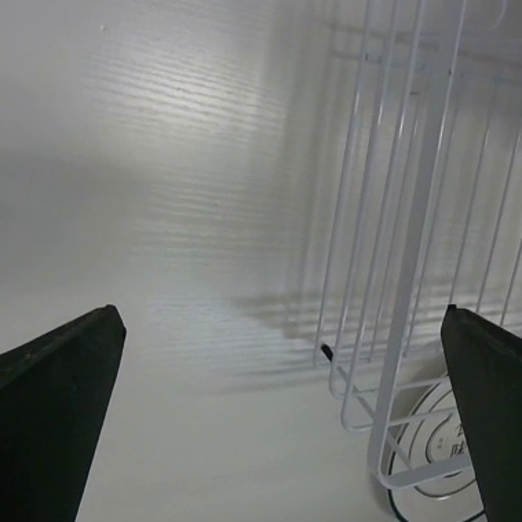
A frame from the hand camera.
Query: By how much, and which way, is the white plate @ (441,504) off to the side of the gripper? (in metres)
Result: right: 0.131 metres
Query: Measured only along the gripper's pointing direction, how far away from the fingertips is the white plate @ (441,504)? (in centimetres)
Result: ~5.3 centimetres
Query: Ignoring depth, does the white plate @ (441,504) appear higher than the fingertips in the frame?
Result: no
